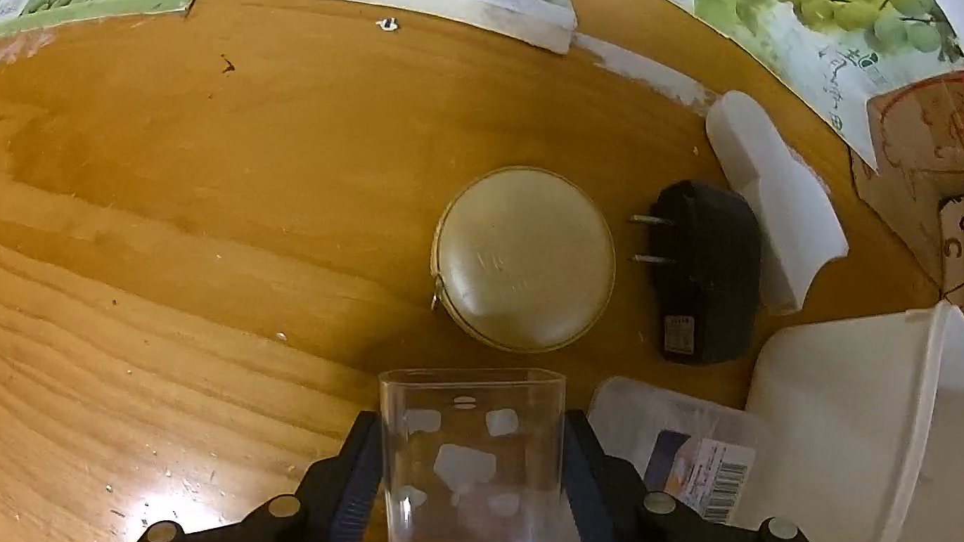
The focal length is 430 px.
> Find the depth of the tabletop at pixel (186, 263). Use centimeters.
approx. 11.5 centimeters
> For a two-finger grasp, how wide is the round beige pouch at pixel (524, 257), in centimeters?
approx. 5.3 centimeters
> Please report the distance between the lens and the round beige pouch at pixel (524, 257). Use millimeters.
approx. 116 millimeters
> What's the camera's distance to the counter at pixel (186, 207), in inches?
approx. 4.5 inches
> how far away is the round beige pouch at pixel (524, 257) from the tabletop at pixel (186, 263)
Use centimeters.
approx. 10.4 centimeters
